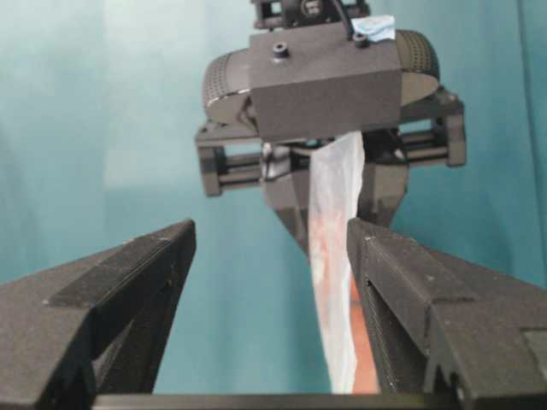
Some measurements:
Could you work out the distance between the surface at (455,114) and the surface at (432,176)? about 125 millimetres
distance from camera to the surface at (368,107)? about 213 millimetres
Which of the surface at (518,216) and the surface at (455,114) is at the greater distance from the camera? the surface at (518,216)
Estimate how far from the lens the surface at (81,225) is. about 463 millimetres
